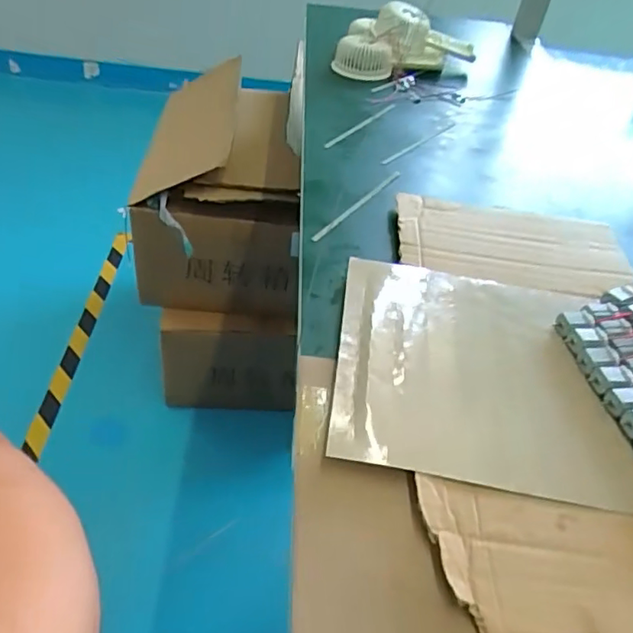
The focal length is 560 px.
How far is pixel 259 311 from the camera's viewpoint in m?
1.187

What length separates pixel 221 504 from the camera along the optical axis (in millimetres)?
1255

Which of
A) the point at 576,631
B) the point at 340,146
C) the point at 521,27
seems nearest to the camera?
the point at 576,631

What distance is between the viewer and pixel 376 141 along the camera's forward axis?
27.02 inches

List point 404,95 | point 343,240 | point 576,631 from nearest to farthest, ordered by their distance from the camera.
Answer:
point 576,631
point 343,240
point 404,95

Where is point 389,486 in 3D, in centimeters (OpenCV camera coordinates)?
(4.2, 9.9, 32.8)

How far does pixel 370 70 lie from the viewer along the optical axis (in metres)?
0.821

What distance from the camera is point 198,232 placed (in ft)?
3.393

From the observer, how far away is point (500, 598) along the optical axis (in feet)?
0.949

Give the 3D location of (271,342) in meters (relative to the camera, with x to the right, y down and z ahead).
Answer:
(-0.095, 0.054, 1.158)

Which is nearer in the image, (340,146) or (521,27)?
(340,146)

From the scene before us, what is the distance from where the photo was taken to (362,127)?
2.336ft

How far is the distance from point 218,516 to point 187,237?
635 millimetres

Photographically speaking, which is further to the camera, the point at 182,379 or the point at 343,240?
the point at 182,379

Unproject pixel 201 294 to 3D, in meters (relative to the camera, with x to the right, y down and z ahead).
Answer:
(-0.239, -0.046, 1.158)

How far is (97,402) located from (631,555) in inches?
50.75

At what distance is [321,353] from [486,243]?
20.3cm

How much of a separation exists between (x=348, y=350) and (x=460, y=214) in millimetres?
228

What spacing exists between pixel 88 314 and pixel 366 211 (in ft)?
3.932

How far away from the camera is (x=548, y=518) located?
1.072 feet

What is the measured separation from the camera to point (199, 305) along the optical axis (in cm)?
119.3

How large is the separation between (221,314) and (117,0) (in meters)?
0.635

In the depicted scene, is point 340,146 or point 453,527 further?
point 340,146
